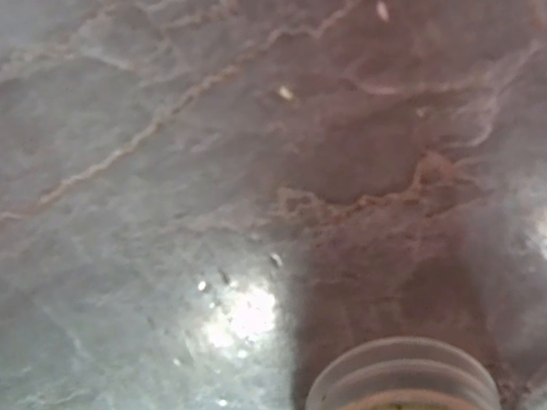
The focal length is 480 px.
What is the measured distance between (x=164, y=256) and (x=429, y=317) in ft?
0.157

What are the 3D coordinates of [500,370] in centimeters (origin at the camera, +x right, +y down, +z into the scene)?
(4.4, 3.1, 8.8)

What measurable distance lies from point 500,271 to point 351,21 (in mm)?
47

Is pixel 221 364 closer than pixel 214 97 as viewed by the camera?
No

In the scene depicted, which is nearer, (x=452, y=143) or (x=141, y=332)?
(x=452, y=143)

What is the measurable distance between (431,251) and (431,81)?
28 millimetres

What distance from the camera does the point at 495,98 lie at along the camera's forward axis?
0.067 meters

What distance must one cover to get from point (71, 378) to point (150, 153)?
0.049 m

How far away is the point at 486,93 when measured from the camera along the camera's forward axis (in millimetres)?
67

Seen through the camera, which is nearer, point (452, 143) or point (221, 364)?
point (452, 143)

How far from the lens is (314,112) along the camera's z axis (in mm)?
75

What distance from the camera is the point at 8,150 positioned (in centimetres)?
8.8

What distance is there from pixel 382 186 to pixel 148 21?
4.1cm

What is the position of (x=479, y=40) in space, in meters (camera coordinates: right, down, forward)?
(0.030, -0.022, 0.065)

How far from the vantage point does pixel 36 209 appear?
0.092m

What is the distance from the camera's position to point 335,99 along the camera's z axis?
0.073 m

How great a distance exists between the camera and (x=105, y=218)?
0.090m

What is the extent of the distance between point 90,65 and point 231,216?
0.095ft

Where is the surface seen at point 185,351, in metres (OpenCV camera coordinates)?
(-0.015, 0.026, 0.099)

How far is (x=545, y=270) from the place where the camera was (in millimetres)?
77

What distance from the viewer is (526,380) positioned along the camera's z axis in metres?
0.088
